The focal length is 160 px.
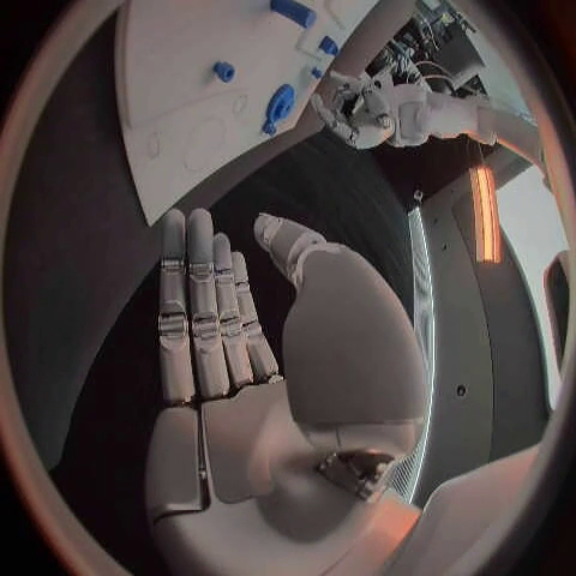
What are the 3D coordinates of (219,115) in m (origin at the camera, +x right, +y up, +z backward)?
(-0.073, 0.156, -0.135)

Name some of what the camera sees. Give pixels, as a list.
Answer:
- board (181, 84)

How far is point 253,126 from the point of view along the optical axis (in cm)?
20.7

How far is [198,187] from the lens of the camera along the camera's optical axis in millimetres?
219

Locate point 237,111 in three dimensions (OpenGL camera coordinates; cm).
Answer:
(-5.8, 17.7, -15.1)

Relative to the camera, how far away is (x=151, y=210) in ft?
0.467

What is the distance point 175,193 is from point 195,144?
58mm

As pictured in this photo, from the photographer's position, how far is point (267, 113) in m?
0.205

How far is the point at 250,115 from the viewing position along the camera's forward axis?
7.08 inches

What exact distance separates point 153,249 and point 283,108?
0.275 meters

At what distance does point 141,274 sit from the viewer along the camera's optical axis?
0.624 ft

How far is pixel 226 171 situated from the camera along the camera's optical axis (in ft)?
0.853

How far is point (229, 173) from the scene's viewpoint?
0.277 m
